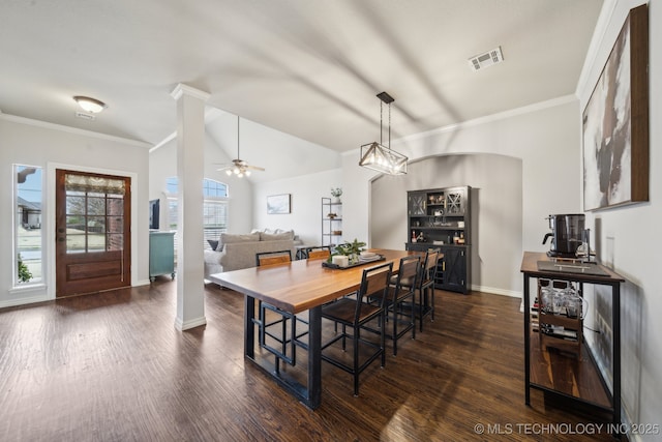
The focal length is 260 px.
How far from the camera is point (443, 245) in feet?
14.1

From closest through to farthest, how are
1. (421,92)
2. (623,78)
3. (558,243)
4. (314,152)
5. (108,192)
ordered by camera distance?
(623,78) → (558,243) → (421,92) → (108,192) → (314,152)

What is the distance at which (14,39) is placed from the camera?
6.86 feet

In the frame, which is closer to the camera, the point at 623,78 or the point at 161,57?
the point at 623,78

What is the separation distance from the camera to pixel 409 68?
2516mm

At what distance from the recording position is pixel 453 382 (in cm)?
192

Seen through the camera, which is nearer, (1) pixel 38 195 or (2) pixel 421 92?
(2) pixel 421 92

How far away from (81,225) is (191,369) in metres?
3.82

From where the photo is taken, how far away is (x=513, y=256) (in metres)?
4.02

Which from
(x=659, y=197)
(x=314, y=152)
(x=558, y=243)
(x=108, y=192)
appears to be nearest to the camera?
(x=659, y=197)

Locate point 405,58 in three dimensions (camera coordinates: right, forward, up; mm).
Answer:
(680, 2357, 1473)

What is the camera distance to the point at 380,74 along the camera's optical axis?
8.48 ft

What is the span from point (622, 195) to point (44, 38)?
418 cm

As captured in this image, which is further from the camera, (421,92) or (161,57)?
(421,92)

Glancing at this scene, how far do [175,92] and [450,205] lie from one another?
4.18 meters

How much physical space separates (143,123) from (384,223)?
455 centimetres

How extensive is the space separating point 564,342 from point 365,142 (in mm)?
3868

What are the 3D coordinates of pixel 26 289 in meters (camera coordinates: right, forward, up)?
(-4.42, 3.77, -0.99)

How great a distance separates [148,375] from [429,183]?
4.72 metres

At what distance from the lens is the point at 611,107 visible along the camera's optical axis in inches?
64.1

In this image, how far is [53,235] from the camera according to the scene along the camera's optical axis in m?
3.97

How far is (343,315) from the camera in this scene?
2055mm

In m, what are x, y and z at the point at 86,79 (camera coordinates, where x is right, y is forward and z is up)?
(-2.55, 2.71, 1.48)
